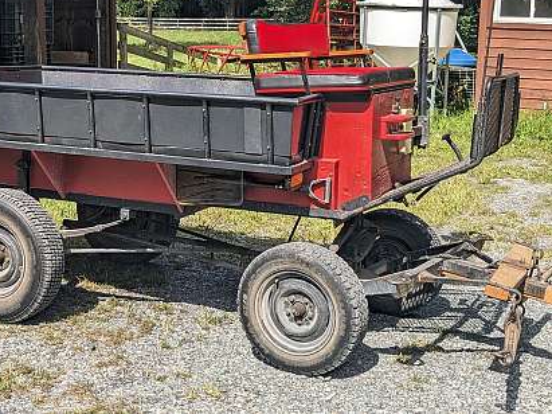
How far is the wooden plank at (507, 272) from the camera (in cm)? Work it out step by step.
Endpoints: (529, 246), (498, 299)
Real span ≈ 32.9 cm
Span in the image = √((529 − 498)² + (299 − 246)²) = 61 px
Focal length ≈ 840 px
Distance = focal length × real span ÷ span in the image = 840 × 32.9 ÷ 61 = 453.0 cm
